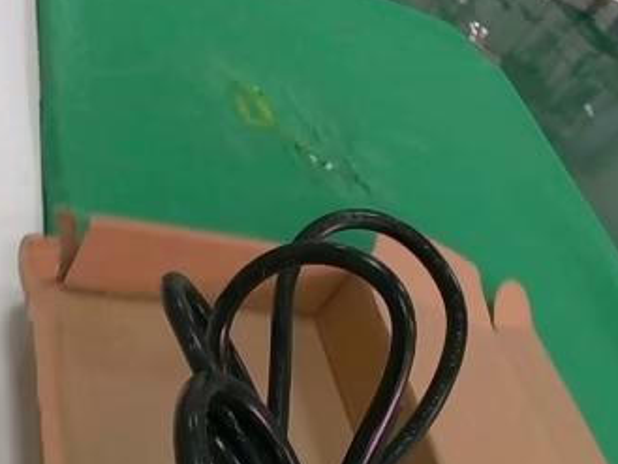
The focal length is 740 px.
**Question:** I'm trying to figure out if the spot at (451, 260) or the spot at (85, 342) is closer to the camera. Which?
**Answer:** The spot at (85, 342)

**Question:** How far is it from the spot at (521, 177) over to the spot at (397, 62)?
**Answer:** 180 mm

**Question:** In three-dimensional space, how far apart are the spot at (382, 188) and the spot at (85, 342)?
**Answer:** 329 mm

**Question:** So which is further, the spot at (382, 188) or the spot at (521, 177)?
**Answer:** The spot at (521, 177)

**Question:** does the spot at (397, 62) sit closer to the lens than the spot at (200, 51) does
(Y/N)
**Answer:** N

